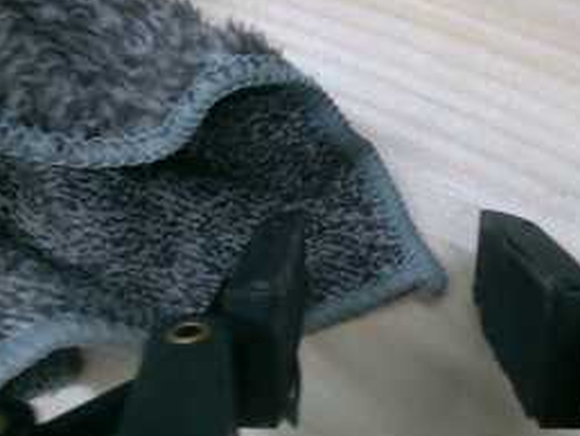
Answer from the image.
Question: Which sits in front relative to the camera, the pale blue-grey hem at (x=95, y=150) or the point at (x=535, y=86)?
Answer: the pale blue-grey hem at (x=95, y=150)

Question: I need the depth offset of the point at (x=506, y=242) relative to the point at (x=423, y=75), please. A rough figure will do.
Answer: -49 millimeters

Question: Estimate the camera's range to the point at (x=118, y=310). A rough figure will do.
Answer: 97 millimeters

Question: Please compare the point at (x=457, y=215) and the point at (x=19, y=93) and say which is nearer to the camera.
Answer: the point at (x=19, y=93)

